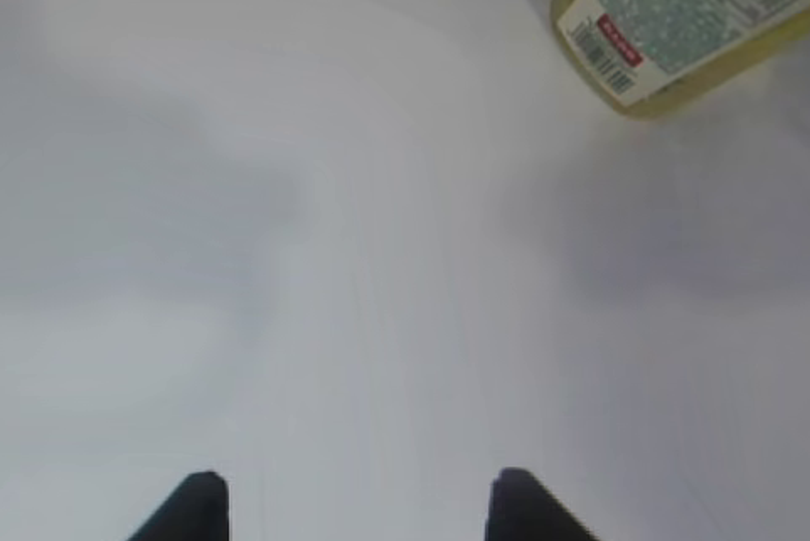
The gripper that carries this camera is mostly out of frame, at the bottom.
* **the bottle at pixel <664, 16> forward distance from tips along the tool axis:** 13cm
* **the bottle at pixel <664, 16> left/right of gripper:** right
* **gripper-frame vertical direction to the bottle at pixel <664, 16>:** up
